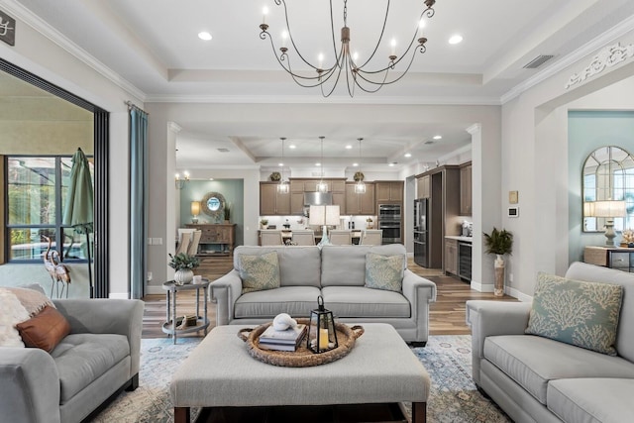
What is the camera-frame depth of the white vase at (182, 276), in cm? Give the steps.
Opposite edges: (174, 276), (193, 276)
Real size across the line of sight ≈ 19.6 cm
Size in pixels = 193 - 174 = 19 px
Focal length ≈ 350 px
Depth = focal length * real size / size in pixels = 350 * 19.6 / 19 = 361.1 cm
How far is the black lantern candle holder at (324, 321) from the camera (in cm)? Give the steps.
Opposite edges: (317, 296), (326, 351)
Real size across the line of sight ≈ 33.2 cm
Size in pixels = sqrt((326 - 317)^2 + (351 - 296)^2) = 56 px
Depth = focal length * real size / size in pixels = 350 * 33.2 / 56 = 207.5 cm
